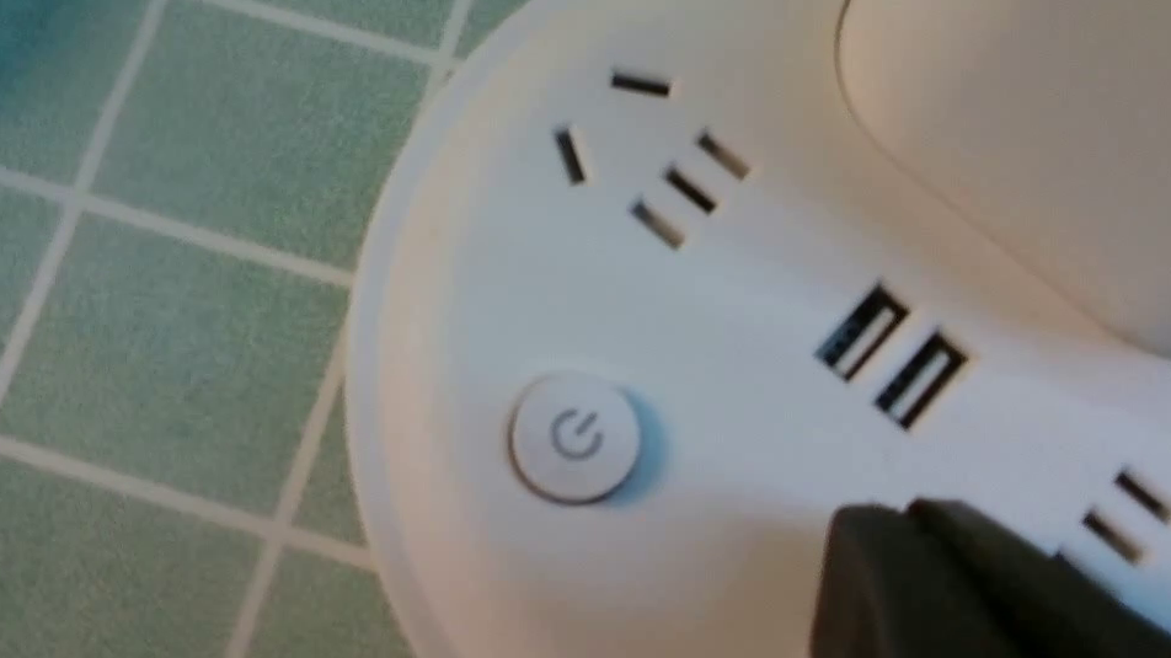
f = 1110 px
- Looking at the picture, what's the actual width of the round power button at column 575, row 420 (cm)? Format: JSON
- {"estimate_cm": 1.5}
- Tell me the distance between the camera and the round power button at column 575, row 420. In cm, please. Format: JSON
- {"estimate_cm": 13.1}
